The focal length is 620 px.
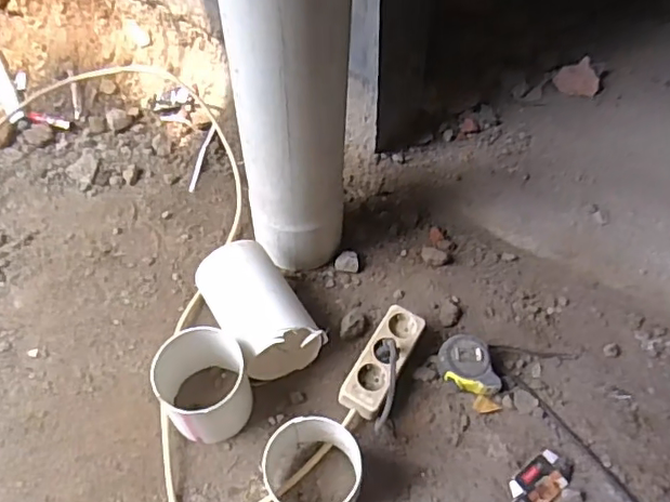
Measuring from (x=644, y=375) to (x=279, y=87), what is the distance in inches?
25.60

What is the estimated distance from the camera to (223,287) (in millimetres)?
880

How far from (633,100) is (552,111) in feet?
0.556

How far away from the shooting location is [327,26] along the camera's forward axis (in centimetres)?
63.5

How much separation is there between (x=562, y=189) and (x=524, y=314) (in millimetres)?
224

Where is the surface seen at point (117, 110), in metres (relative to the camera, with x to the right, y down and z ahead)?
(-0.433, -0.279, 1.248)

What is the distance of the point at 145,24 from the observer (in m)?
1.266

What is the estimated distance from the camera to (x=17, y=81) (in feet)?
4.296

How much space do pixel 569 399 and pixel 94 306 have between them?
0.727 m

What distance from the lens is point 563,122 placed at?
1.140 m

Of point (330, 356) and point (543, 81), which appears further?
point (543, 81)

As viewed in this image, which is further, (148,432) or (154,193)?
(154,193)

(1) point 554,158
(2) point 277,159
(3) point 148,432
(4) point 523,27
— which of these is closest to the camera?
(2) point 277,159

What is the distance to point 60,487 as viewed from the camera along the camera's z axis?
822 mm

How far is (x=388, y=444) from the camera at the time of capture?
0.837m

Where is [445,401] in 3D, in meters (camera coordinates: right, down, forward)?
(0.153, 0.210, 0.868)

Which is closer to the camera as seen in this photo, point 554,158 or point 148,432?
point 148,432

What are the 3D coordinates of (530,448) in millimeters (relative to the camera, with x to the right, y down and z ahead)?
(257, 259, 818)

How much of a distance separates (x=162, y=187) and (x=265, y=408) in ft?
1.578

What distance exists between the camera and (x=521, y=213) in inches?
39.65

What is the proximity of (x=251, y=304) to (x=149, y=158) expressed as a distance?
0.484m

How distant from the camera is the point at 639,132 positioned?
112.8 cm

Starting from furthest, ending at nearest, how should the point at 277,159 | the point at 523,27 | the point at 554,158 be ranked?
the point at 523,27 > the point at 554,158 > the point at 277,159
